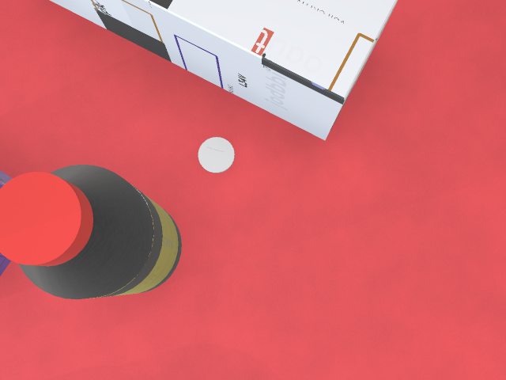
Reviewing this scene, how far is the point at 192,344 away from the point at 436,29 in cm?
24.1

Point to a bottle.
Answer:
(86,233)

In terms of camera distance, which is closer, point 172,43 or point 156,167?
point 172,43

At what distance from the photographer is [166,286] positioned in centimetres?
31.4

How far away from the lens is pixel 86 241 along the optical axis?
0.18 metres

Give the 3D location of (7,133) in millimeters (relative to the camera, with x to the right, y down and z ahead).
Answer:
(-149, -34, 330)

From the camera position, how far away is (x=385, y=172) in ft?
1.06

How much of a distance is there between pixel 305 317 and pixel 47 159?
0.590 ft

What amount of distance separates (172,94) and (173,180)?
0.05m

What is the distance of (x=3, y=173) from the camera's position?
0.32 m

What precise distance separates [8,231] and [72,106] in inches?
6.89

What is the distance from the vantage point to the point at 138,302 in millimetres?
313

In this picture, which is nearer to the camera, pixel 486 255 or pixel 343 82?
pixel 343 82

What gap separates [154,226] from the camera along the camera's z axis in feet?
0.77

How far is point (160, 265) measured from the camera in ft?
0.86

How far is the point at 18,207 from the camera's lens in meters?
0.17

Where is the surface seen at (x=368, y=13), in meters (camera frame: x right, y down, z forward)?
(0.055, -0.084, 0.258)

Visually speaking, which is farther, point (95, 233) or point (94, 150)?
point (94, 150)
